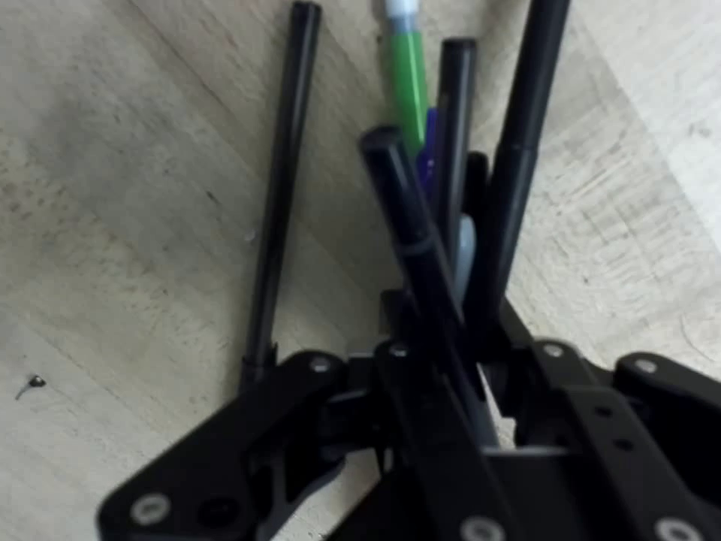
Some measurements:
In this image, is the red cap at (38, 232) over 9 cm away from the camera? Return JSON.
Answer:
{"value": null}
From the camera, how far is the spot at pixel (200, 332) (cm)? Return JSON.
Answer:
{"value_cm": 17.9}
Point to the tabletop, then give the depth in cm. Return JSON.
Answer:
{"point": [86, 263], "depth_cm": 16.9}
